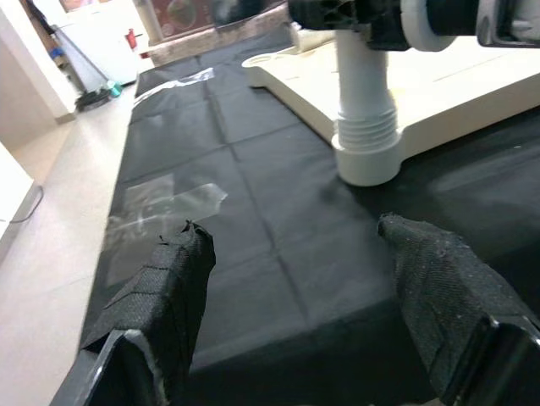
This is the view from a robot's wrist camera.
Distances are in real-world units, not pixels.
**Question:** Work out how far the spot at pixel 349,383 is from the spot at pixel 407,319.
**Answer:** approx. 6.0 in

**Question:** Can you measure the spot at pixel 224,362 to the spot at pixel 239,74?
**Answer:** approx. 22.1 in

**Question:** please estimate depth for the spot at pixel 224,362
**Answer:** approx. 8.0 in

